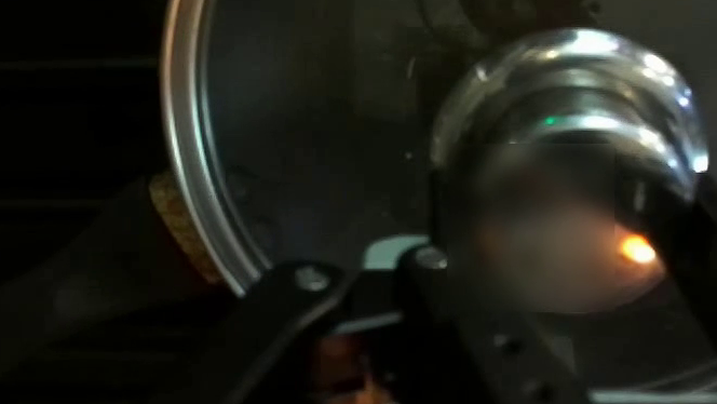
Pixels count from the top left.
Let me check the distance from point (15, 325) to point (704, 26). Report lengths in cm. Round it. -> 21 cm
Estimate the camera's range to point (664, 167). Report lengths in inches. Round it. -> 6 in
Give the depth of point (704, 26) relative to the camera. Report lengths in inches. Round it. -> 7 in
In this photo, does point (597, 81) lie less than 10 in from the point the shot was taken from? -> Yes
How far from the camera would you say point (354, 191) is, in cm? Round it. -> 21 cm
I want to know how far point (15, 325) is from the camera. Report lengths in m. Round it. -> 0.24 m
